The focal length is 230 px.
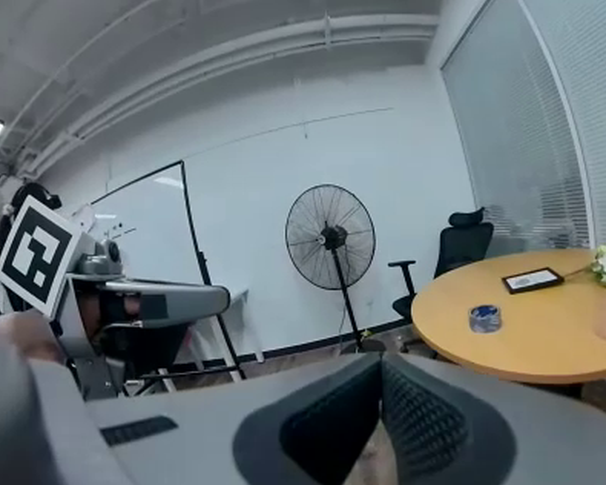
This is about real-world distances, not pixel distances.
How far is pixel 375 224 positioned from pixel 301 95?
4.651 ft

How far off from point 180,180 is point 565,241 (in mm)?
2378

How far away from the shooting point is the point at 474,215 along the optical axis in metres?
1.407

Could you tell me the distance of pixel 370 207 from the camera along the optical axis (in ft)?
6.412

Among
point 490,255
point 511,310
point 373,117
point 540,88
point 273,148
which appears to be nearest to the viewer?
point 511,310

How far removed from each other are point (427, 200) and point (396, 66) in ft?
4.596

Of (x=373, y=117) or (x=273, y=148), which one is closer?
(x=373, y=117)

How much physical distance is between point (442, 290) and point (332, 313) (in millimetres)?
1404

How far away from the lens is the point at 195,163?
7.587ft

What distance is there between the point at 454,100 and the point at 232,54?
1.967 metres

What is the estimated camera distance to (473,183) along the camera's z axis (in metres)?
1.529

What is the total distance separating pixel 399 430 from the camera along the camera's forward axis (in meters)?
0.079

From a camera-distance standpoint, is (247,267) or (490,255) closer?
(490,255)

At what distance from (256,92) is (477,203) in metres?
2.316

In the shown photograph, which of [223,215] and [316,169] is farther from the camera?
[223,215]

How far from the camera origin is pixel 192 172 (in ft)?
7.630

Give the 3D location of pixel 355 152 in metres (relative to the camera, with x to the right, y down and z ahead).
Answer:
(0.434, -0.808, 1.964)

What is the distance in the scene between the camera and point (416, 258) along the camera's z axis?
6.128 feet

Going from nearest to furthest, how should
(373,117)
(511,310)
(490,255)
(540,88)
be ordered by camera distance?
(511,310), (540,88), (490,255), (373,117)

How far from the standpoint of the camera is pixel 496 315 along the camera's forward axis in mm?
436

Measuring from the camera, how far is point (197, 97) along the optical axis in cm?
227.5

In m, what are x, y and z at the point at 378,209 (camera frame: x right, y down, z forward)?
(0.643, -0.292, 1.937)

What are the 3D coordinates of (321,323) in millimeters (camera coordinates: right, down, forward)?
(149, 756, 2144)
